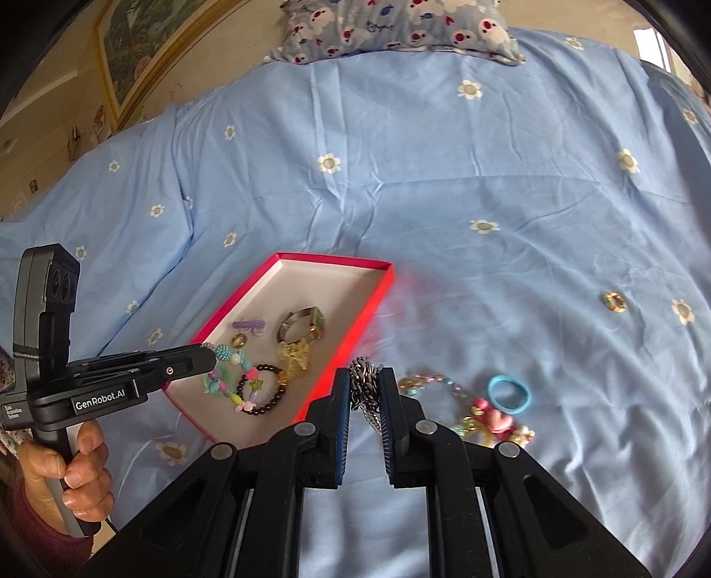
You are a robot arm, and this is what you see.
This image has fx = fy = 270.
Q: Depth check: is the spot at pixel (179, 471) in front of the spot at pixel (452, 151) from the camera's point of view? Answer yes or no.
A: yes
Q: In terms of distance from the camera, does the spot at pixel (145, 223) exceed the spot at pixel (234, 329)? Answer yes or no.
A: yes
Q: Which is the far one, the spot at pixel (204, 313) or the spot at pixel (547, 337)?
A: the spot at pixel (204, 313)
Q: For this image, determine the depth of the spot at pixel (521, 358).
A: about 21.8 cm
